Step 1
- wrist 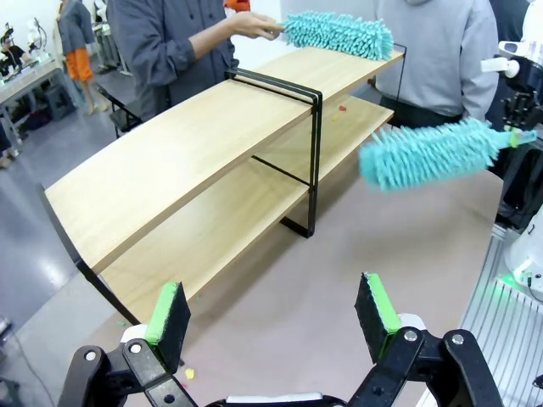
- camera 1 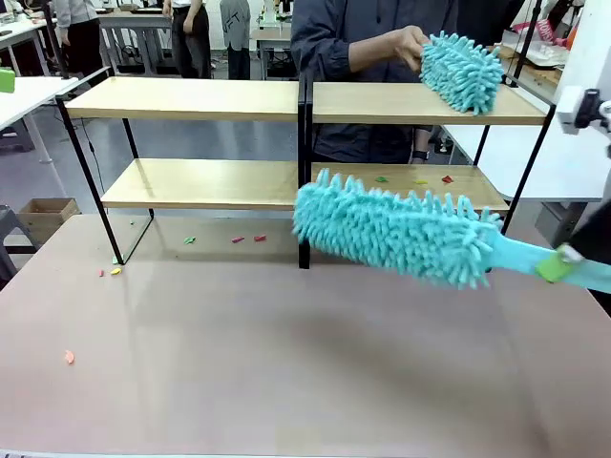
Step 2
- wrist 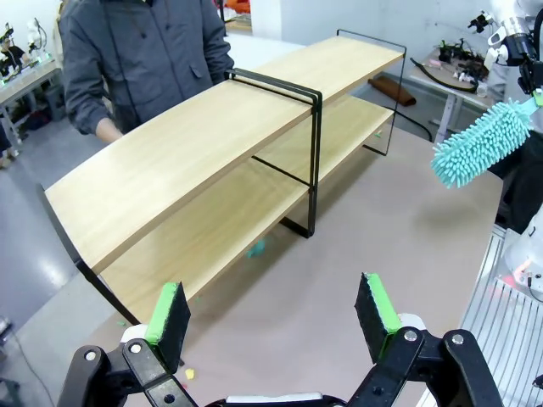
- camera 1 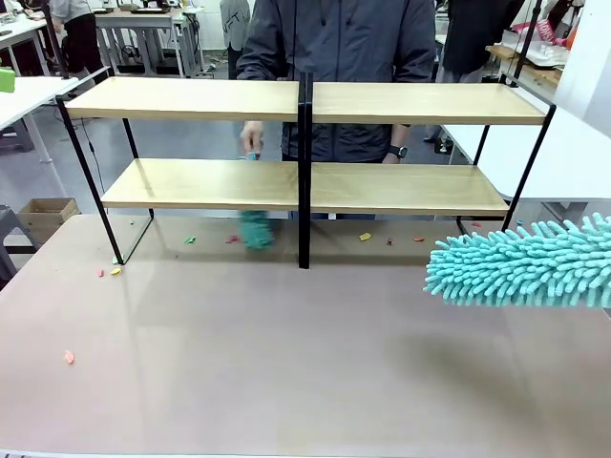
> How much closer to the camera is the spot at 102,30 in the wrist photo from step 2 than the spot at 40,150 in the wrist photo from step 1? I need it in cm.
209.9 cm
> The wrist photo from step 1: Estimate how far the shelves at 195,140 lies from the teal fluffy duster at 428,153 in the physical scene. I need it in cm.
About 38.3 cm
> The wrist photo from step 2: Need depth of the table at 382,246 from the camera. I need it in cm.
About 68.5 cm
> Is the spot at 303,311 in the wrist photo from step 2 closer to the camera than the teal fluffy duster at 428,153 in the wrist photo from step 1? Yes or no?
No
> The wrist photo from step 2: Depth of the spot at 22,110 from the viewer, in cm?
About 309.0 cm
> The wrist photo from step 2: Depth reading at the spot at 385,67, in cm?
About 61.3 cm
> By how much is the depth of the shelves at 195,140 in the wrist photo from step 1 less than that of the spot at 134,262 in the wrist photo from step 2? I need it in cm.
8.0 cm
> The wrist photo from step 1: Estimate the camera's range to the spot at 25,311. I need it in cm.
About 141.6 cm
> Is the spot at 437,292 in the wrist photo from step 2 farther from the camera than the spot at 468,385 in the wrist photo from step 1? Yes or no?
Yes
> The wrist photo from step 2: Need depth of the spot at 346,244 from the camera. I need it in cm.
About 69.5 cm
